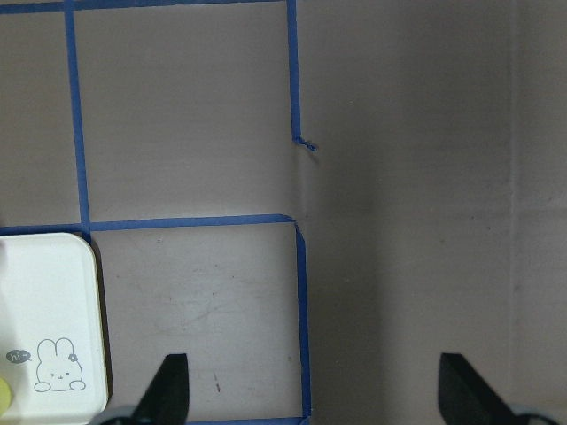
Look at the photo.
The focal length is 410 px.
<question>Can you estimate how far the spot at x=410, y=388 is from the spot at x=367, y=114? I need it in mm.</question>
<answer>~318 mm</answer>
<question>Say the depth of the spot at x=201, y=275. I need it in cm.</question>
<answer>Depth: 46.5 cm.</answer>
